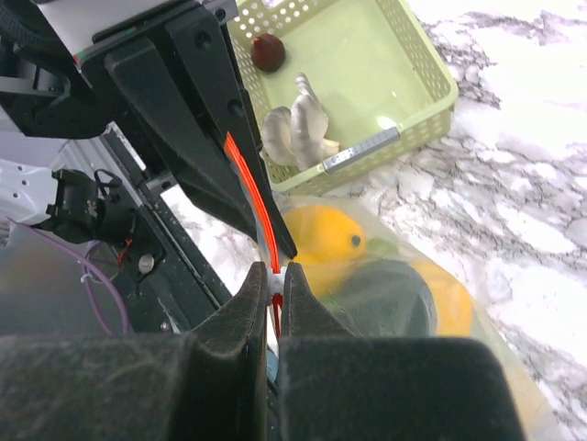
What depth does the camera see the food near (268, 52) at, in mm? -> It's roughly 497 mm from the lens.
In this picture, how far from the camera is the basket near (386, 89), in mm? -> Depth: 449 mm.
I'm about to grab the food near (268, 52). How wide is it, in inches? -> About 1.8 in, judging by the image.
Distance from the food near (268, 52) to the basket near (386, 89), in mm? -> Best guess: 174 mm.
